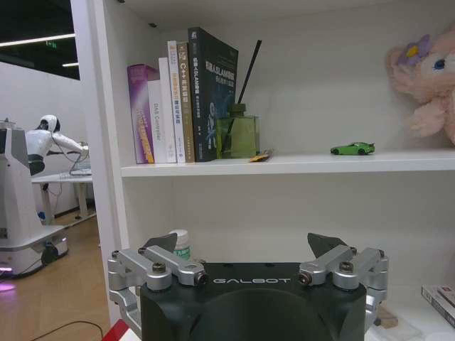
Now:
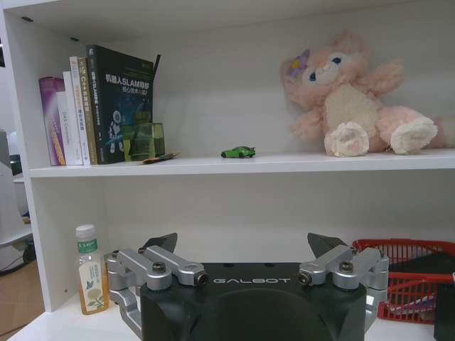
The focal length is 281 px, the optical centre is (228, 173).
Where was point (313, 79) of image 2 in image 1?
[441, 67]
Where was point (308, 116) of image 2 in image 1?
[429, 108]
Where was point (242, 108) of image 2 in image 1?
[339, 101]
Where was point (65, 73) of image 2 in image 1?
[160, 59]
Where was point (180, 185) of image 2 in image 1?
[262, 186]
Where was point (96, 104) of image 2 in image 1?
[196, 94]
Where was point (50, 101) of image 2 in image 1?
[140, 91]
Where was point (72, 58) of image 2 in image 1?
[171, 43]
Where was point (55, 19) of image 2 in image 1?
[148, 0]
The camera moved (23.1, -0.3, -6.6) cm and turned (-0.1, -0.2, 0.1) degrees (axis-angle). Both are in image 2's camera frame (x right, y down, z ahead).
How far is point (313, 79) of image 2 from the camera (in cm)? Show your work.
Same point in image 1: (441, 67)
Lens distortion: small
Corrected for the turn = (441, 67) rotated by (0.1, 0.2, -0.1) degrees = (443, 66)
Parallax in x = 443 − 313 = 130 px
Pixels from centre = 443 − 228 = 215 px
Depth = (focal length × move right − pixels from centre × move ahead) ÷ parallax = (281 × 23.1 − 215 × (-6.6)) ÷ 130 = (6491.1 − (-1419)) ÷ 130 = 7910.1 ÷ 130 = 60.8 cm
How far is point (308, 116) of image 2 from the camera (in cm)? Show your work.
Same point in image 1: (429, 108)
Lens distortion: small
Corrected for the turn = (429, 108) rotated by (0.1, 0.2, -0.1) degrees = (430, 107)
Parallax in x = 430 − 308 = 122 px
Pixels from centre = 430 − 228 = 202 px
Depth = (focal length × move right − pixels from centre × move ahead) ÷ parallax = (281 × 23.1 − 202 × (-6.6)) ÷ 122 = (6491.1 − (-1333.2)) ÷ 122 = 7824.3 ÷ 122 = 64.1 cm
